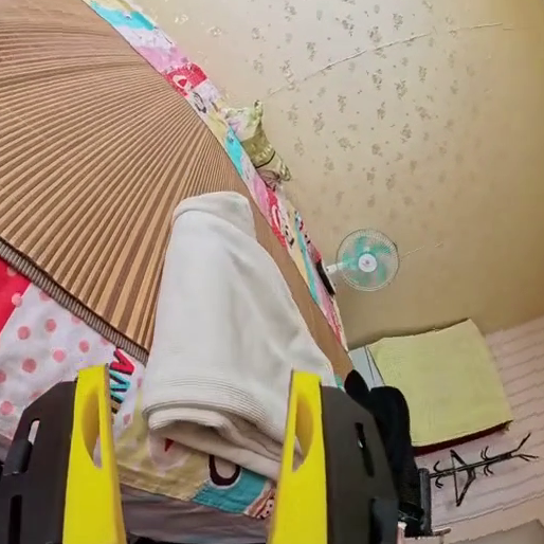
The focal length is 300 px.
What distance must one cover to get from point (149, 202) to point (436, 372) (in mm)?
2588

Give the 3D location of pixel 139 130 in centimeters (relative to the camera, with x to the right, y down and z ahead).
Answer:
(-21.3, -26.5, 48.8)

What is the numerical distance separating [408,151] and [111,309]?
205.7 centimetres

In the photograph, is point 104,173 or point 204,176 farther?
point 204,176

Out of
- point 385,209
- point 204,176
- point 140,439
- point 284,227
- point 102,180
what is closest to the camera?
point 140,439

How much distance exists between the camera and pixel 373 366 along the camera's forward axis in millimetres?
2481

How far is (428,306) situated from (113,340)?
274.2cm

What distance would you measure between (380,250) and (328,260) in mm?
468

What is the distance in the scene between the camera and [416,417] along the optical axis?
205.6 centimetres

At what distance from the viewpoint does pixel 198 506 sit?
265 millimetres

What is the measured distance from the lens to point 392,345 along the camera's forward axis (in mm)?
2568

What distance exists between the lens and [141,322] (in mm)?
283

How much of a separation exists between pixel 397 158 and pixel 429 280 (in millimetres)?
1031

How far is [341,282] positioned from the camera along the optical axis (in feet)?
7.21

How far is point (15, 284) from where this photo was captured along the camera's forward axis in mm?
174

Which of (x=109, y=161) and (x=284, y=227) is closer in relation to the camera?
(x=109, y=161)

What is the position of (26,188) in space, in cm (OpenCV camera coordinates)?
(-20.7, -9.3, 21.3)

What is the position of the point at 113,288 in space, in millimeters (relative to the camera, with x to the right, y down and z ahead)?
(-154, 9, 271)

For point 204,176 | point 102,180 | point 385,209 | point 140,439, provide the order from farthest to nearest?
point 385,209
point 204,176
point 102,180
point 140,439

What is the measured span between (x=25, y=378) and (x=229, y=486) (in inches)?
10.42

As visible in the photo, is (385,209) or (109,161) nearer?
(109,161)

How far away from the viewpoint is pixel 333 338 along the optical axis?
1.47 m

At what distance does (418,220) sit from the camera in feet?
6.91
